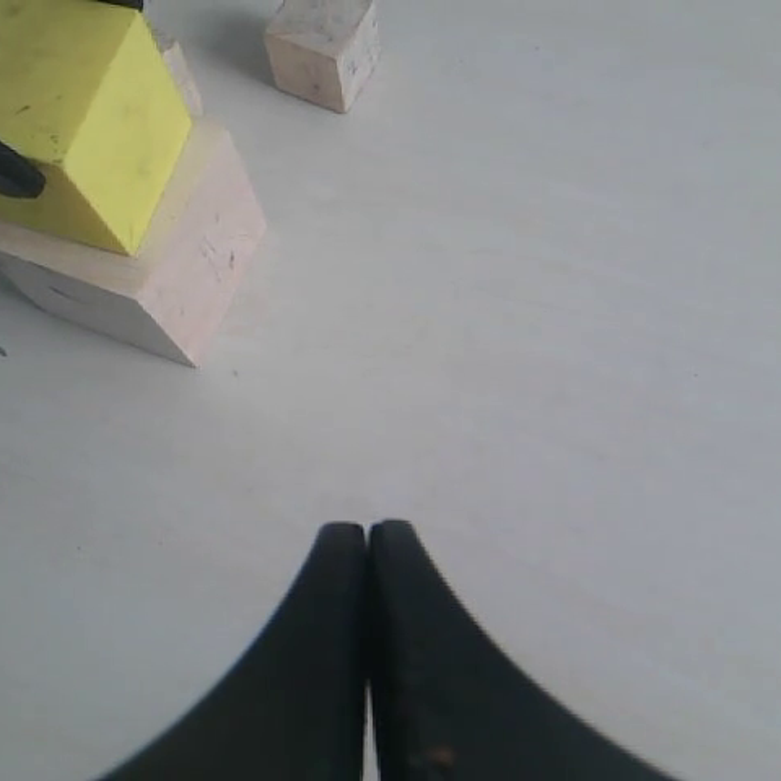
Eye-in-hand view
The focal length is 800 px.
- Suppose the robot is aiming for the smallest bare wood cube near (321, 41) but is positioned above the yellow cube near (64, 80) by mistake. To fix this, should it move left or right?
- Right.
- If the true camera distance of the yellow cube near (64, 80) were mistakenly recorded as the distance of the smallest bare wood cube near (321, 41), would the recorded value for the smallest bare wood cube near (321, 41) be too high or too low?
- Too low.
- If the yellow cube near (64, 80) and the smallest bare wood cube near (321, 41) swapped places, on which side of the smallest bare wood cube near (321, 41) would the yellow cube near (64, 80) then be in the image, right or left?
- Right.
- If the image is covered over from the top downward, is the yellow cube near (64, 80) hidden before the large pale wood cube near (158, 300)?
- Yes.
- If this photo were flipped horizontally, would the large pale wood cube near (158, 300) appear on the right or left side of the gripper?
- Right.
